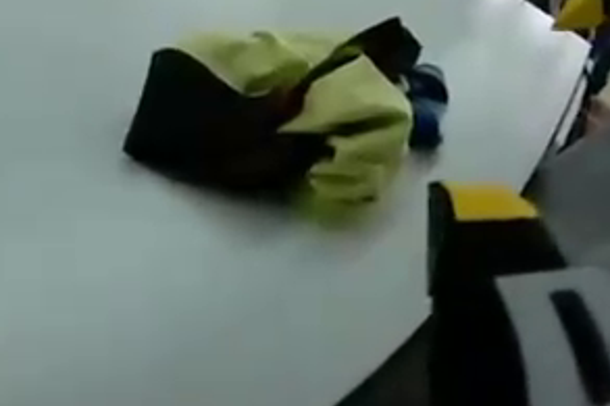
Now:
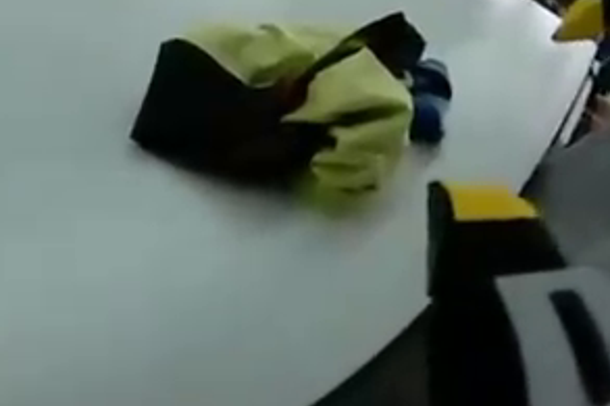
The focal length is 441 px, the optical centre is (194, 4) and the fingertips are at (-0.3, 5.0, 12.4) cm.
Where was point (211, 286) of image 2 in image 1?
[208, 301]
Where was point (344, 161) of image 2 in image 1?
[342, 172]
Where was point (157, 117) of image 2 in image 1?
[150, 129]
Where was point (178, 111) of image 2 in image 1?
[171, 122]
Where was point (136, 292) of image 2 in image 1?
[132, 309]
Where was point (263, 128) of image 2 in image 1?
[258, 139]
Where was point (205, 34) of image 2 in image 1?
[197, 43]
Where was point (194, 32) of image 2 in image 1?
[186, 41]
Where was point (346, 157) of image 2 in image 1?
[344, 168]
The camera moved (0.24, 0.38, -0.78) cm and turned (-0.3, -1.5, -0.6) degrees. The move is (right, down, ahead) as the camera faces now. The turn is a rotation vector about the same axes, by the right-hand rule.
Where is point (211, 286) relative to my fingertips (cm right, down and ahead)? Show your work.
Match in image 1: (208, 301)
Lens distortion: too large to triangulate
Depth by eye ≈ 20.4 cm
Right of the camera ≈ 0.9 cm
Down from the camera ≈ 15.3 cm
Offset = (right, down, depth) - fingertips = (0.9, 15.3, 20.4) - (-0.3, 5.0, 12.4) = (1.2, 10.3, 8.0) cm
Between the fingers? no
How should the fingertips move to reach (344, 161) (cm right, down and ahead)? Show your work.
Match in image 1: (342, 172)
Lens distortion: too large to triangulate
Depth by eye ≈ 23.9 cm
Right of the camera ≈ 8.9 cm
Down from the camera ≈ 9.3 cm
Offset = (right, down, depth) - fingertips = (8.9, 9.3, 23.9) - (-0.3, 5.0, 12.4) = (9.2, 4.3, 11.5) cm
Between the fingers? no
